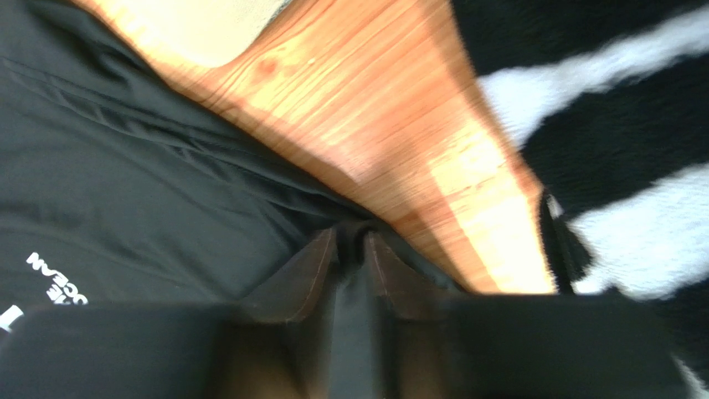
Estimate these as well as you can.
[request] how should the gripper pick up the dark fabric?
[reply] pinch a fold near its edge and lift it slowly so it doesn't drag other things along.
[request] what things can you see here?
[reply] dark fabric, a striped fuzzy cloth, a wood-grain surface, a pale rounded object, gripper fingers
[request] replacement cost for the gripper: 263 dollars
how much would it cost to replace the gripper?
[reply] 263 dollars
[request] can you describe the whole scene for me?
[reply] a dark piece of fabric with some white lettering is spread over an orange-toned wood-grain surface. a fuzzy black and white striped cloth lies on the right, and part of a pale rounded object shows at the top. blurry dark gripper fingers reach in from the bottom.
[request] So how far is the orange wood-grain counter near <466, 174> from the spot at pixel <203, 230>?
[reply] 0.170 m
